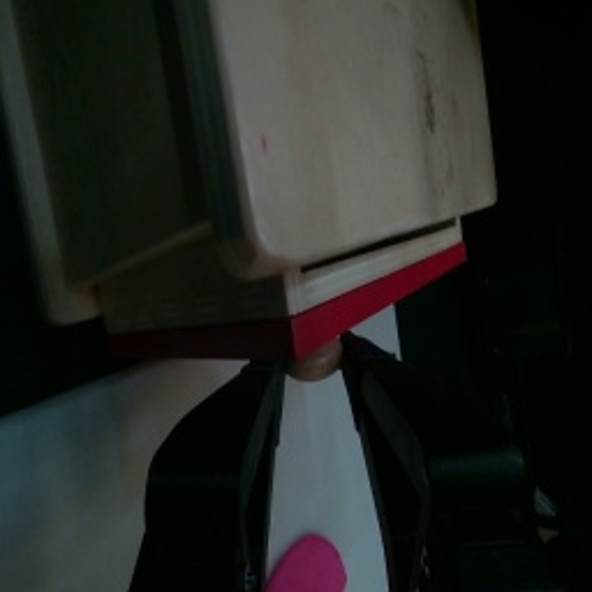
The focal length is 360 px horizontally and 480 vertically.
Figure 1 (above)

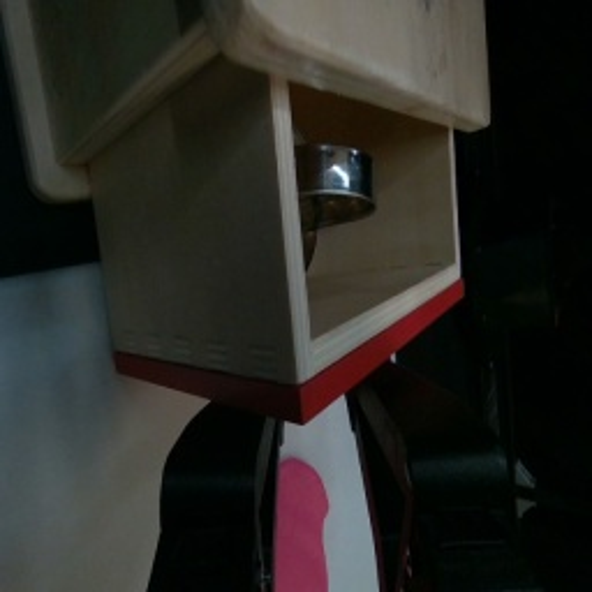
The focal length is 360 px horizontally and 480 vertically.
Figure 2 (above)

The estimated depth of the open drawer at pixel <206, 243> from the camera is 9.4 centimeters.
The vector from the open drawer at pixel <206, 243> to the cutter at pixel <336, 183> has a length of 5.4 centimeters.
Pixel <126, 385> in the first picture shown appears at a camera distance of 14.4 centimeters.
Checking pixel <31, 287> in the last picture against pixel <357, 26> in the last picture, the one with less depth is pixel <357, 26> in the last picture.
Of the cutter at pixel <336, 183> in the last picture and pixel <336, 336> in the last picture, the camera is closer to pixel <336, 336> in the last picture.
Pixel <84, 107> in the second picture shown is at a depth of 10.5 centimeters.
